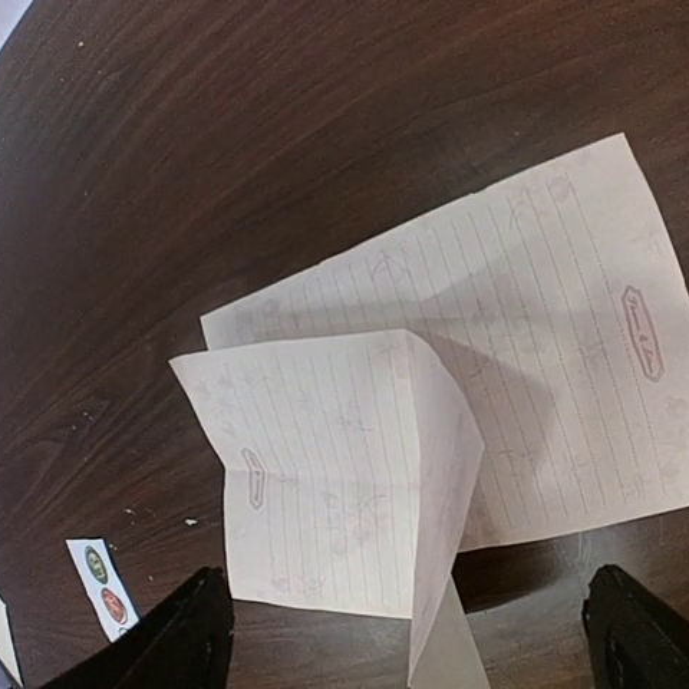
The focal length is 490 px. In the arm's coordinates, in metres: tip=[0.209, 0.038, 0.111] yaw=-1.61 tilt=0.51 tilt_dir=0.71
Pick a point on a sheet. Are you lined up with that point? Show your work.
Sheet: pixel (540, 283)
Going straight down, the gripper lands at: (499, 466)
Error right in the image ~ 0.015 m
Error up in the image ~ 0.072 m
Image right, in the arm's axes = (cos(yaw), sin(yaw)) = (cos(-1.61), sin(-1.61)) = (-0.039, -0.999)
Image up, in the arm's axes = (-sin(yaw), cos(yaw)) = (0.999, -0.039)
Move = error right * image right + error up * image up = 0.015 * (-0.039, -0.999) + 0.072 * (0.999, -0.039) = (0.071, -0.018) m
New position = tip + move = (0.209, 0.038) + (0.071, -0.018) = (0.280, 0.020) m
Length of the move = sqrt(0.071**2 + (-0.018)**2) = 0.073 m
Lined up (within 0.02 m)? 0.073 >= 0.02, so no
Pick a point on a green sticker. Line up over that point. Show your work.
Green sticker: pixel (96, 566)
Going straight down, the gripper lands at: (499, 466)
Error right in the image ~ -0.297 m
Error up in the image ~ -0.125 m
Image right, in the arm's axes = (cos(yaw), sin(yaw)) = (cos(-1.61), sin(-1.61)) = (-0.039, -0.999)
Image up, in the arm's axes = (-sin(yaw), cos(yaw)) = (0.999, -0.039)
Move = error right * image right + error up * image up = -0.297 * (-0.039, -0.999) + (-0.125) * (0.999, -0.039) = (-0.113, 0.302) m
New position = tip + move = (0.209, 0.038) + (-0.113, 0.302) = (0.096, 0.340) m
Length of the move = sqrt((-0.113)**2 + 0.302**2) = 0.322 m
Lined up already (within 0.02 m)? 0.322 >= 0.02, so no
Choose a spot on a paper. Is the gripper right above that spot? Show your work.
Paper: pixel (115, 610)
Going straight down, the gripper lands at: (499, 466)
Error right in the image ~ -0.286 m
Error up in the image ~ -0.162 m
Image right, in the arm's axes = (cos(yaw), sin(yaw)) = (cos(-1.61), sin(-1.61)) = (-0.039, -0.999)
Image up, in the arm's axes = (-sin(yaw), cos(yaw)) = (0.999, -0.039)
Move = error right * image right + error up * image up = -0.286 * (-0.039, -0.999) + (-0.162) * (0.999, -0.039) = (-0.151, 0.292) m
New position = tip + move = (0.209, 0.038) + (-0.151, 0.292) = (0.058, 0.330) m
Length of the move = sqrt((-0.151)**2 + 0.292**2) = 0.329 m
Lined up (within 0.02 m)? 0.329 >= 0.02, so no
